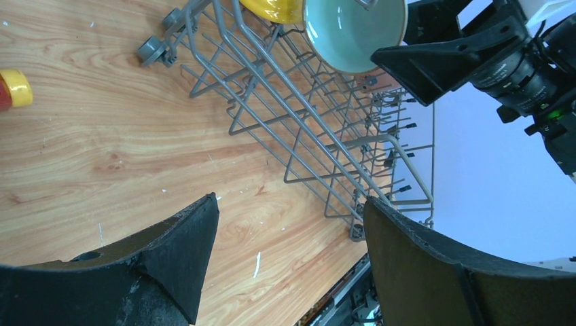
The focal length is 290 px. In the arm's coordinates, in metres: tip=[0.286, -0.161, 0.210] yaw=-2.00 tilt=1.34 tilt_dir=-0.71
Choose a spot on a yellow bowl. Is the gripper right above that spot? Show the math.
Yellow bowl: pixel (274, 13)
Where the gripper would land: (129, 226)
Offset right in the image ~ 0.094 m
Offset up in the image ~ 0.271 m
Image right, in the arm's axes = (cos(yaw), sin(yaw)) = (cos(-2.00), sin(-2.00)) = (-0.416, -0.909)
Image up, in the arm's axes = (-sin(yaw), cos(yaw)) = (0.909, -0.416)
Move = offset right * image right + offset up * image up = 0.094 * (-0.416, -0.909) + 0.271 * (0.909, -0.416) = (0.207, -0.198) m
Goal = tip + move = (0.286, -0.161) + (0.207, -0.198) = (0.493, -0.359) m
Distance to move = sqrt(0.207**2 + (-0.198)**2) = 0.286 m
Lined up (within 0.02 m)? 0.286 >= 0.02, so no
